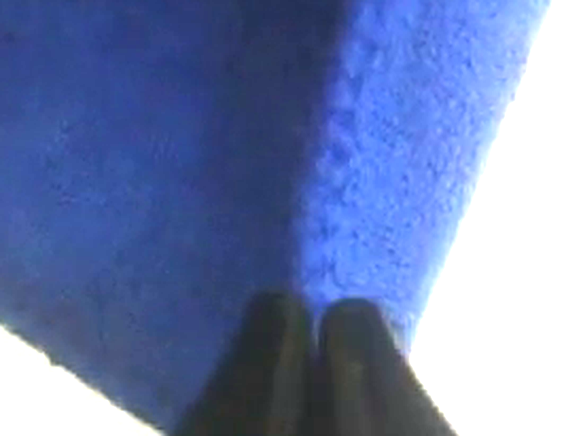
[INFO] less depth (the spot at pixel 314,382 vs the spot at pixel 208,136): the spot at pixel 314,382
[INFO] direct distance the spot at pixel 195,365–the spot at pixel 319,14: 2 inches
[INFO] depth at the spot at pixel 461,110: 5 inches
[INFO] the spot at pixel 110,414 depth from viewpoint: 6 inches
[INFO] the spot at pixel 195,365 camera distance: 5 inches
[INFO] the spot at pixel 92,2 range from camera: 6 inches
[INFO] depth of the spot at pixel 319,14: 6 inches
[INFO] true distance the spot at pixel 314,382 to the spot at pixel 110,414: 2 inches
